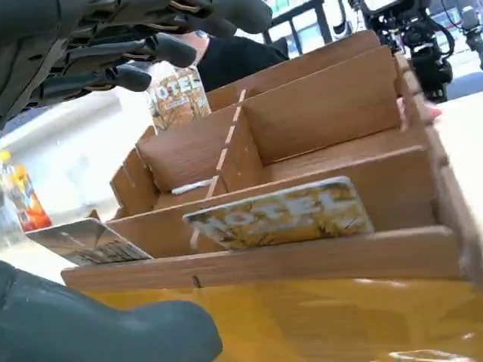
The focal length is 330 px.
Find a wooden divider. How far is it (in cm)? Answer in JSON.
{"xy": [333, 105], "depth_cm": 22.6}
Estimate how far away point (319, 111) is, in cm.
23.1
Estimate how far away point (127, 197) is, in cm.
28.0
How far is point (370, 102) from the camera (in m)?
0.217
